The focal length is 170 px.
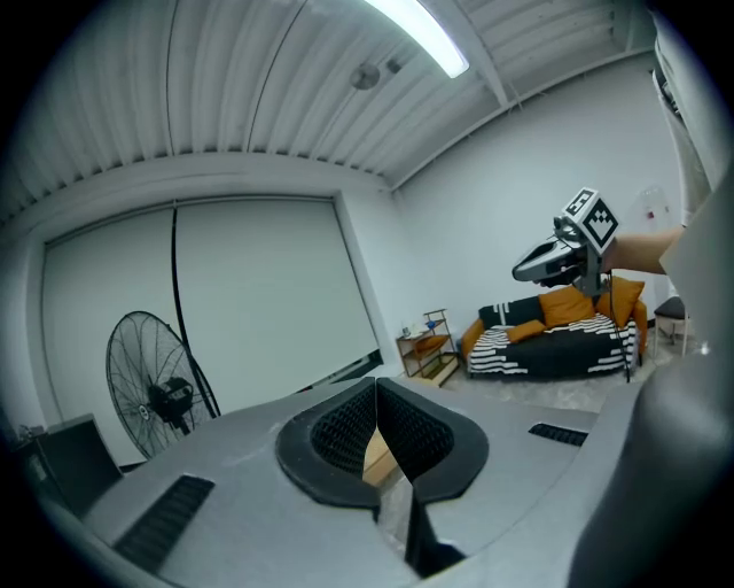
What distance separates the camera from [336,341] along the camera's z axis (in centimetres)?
169.2

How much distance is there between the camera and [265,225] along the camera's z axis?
4.876ft

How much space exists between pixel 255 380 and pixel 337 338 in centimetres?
84.6

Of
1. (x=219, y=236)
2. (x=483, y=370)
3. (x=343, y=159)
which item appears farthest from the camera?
(x=343, y=159)

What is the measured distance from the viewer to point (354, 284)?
1.98m

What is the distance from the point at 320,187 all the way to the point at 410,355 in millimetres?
2168

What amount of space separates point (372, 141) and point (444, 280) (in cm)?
196.1

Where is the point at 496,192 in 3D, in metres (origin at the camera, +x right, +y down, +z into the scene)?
(1.410, -1.137, 1.549)

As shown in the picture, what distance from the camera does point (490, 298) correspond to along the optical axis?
186.8 cm

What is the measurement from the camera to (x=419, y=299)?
228.7 cm

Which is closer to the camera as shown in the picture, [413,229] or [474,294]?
[474,294]

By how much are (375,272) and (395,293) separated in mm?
345

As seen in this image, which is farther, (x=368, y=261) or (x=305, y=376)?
(x=368, y=261)

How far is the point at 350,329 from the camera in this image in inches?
71.50

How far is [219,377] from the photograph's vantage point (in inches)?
39.77

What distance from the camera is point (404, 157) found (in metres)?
2.00

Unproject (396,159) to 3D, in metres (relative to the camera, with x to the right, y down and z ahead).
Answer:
(0.341, -1.813, 1.999)
